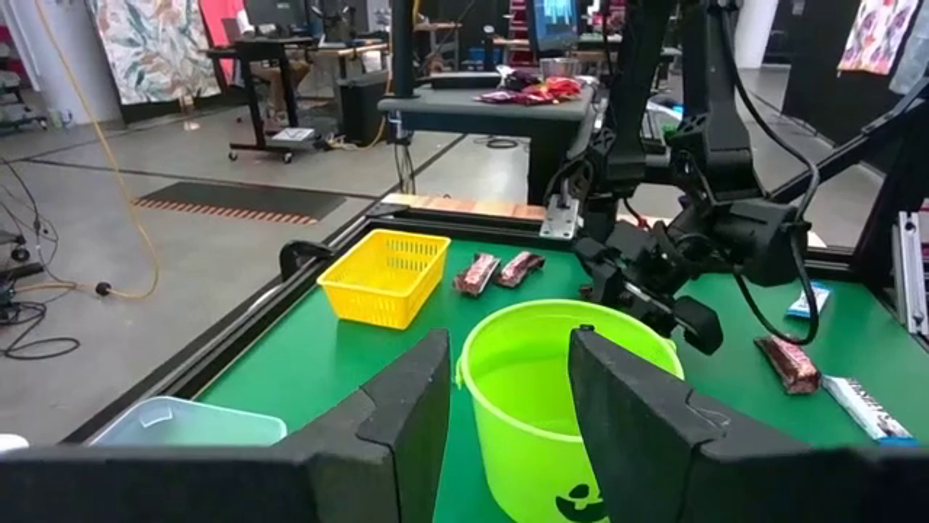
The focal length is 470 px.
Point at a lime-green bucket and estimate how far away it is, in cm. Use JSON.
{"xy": [511, 372], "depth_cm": 38.8}
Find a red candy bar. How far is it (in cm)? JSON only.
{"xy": [472, 278], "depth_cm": 59.9}
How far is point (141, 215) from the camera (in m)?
3.114
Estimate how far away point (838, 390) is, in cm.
43.8
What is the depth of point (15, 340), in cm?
194.1
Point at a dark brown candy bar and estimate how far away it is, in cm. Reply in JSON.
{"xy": [799, 372], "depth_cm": 44.5}
